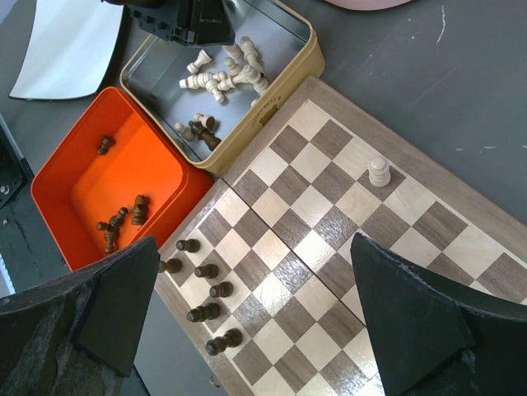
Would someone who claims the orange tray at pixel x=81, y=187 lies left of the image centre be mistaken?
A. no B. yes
A.
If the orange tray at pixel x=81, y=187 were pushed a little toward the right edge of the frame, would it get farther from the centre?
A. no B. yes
A.
